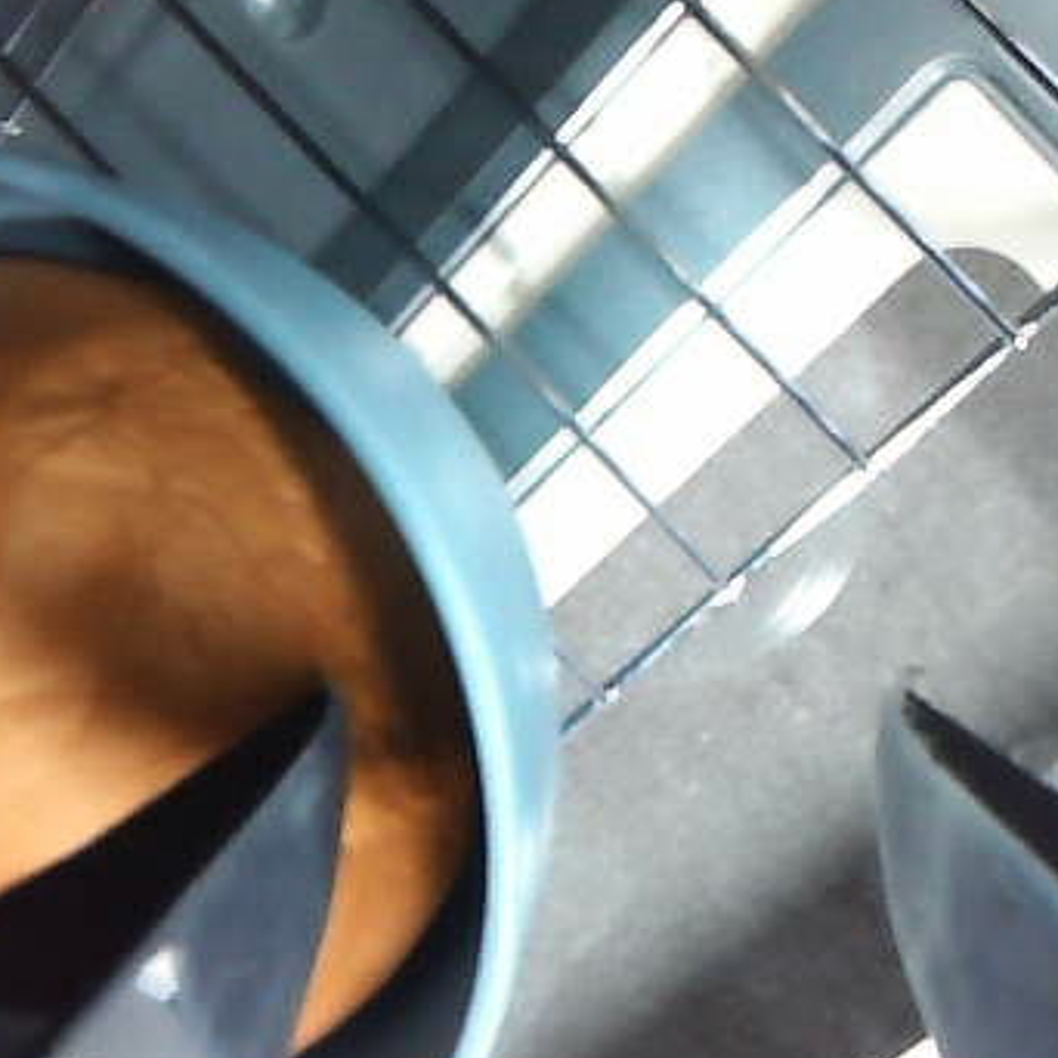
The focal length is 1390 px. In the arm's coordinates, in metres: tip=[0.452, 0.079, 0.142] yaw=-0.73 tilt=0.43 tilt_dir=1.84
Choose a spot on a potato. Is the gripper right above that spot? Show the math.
Potato: at (81, 586)
Where the gripper would land: (626, 722)
Error right in the picture ≈ -0.047 m
Error up in the picture ≈ 0.013 m
Picture right, in the arm's axes = (cos(yaw), sin(yaw)) = (cos(-0.73), sin(-0.73)) = (0.745, -0.667)
Picture up, in the arm's axes = (-sin(yaw), cos(yaw)) = (0.667, 0.745)
Move = error right · picture right + error up · picture up = -0.047 · (0.745, -0.667) + 0.013 · (0.667, 0.745) = (-0.026, 0.041) m
Target = tip + move = (0.452, 0.079) + (-0.026, 0.041) = (0.426, 0.120) m
Distance to move = √((-0.026)² + 0.041²) = 0.049 m
Lined up (within 0.02 m)? 0.049 ≥ 0.02, so no
